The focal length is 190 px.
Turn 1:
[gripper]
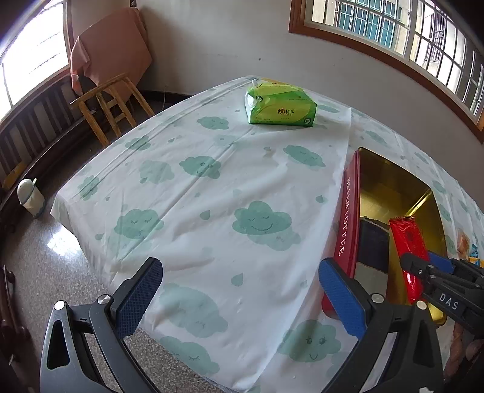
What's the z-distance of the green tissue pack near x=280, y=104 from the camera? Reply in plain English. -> The camera is separated from the green tissue pack near x=280, y=104 by 0.311 m.
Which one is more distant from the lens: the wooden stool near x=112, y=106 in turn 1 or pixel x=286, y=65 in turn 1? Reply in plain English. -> Looking at the wooden stool near x=112, y=106 in turn 1 and pixel x=286, y=65 in turn 1, the one further back is pixel x=286, y=65 in turn 1.
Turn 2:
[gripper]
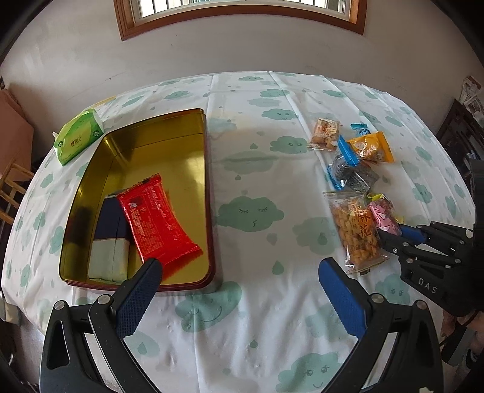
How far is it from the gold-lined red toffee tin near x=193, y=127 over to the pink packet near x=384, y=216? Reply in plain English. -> The real-world distance between the gold-lined red toffee tin near x=193, y=127 and the pink packet near x=384, y=216 is approximately 0.286 m.
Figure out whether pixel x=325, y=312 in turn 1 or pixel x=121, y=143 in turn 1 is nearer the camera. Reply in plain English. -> For pixel x=121, y=143 in turn 1 versus pixel x=325, y=312 in turn 1, closer to the camera is pixel x=325, y=312 in turn 1.
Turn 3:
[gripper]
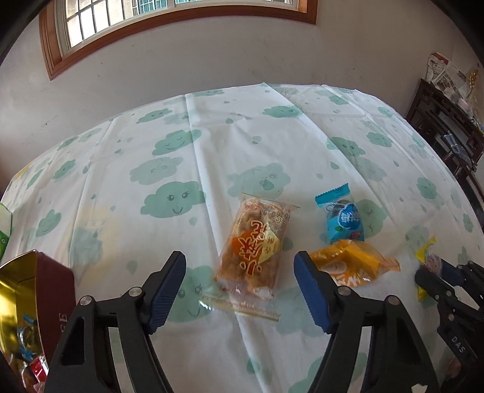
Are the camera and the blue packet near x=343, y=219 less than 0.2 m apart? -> yes
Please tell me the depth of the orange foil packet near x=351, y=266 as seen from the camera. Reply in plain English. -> In camera coordinates, the orange foil packet near x=351, y=266 has a depth of 0.106 m.
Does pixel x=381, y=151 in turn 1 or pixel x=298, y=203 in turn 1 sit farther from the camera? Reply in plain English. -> As for pixel x=381, y=151 in turn 1 and pixel x=298, y=203 in turn 1, the farther away is pixel x=381, y=151 in turn 1.
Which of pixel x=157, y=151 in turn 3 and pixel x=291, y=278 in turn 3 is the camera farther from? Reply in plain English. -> For pixel x=157, y=151 in turn 3 versus pixel x=291, y=278 in turn 3, the deeper object is pixel x=157, y=151 in turn 3.
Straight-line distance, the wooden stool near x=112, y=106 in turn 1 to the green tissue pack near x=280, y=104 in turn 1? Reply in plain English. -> The segment joining the wooden stool near x=112, y=106 in turn 1 and the green tissue pack near x=280, y=104 in turn 1 has a length of 0.927 m.
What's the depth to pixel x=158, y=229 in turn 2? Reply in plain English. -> Pixel x=158, y=229 in turn 2 lies at roughly 0.175 m from the camera.
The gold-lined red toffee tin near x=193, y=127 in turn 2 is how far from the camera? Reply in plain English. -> Relative to the camera, the gold-lined red toffee tin near x=193, y=127 in turn 2 sits at a depth of 0.265 m.
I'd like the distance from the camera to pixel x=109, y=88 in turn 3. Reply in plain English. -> The picture puts pixel x=109, y=88 in turn 3 at a depth of 0.666 m.
